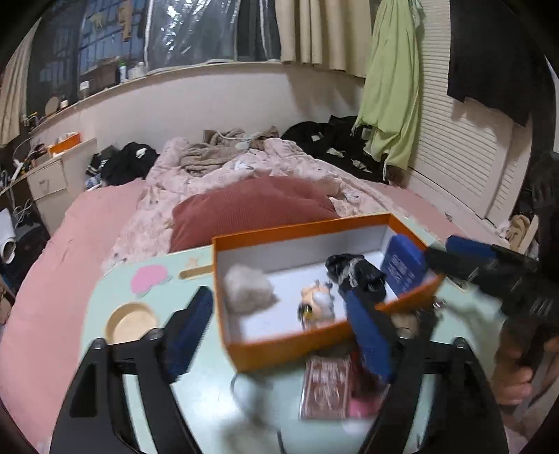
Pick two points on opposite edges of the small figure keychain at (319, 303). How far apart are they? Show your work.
Real span ≈ 3.5 cm
Edges: (298, 305), (333, 303)
Span in pixels = √((333 − 298)² + (305 − 303)²) = 35 px
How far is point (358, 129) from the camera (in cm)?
105.5
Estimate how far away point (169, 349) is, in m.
0.061
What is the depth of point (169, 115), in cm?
99.4
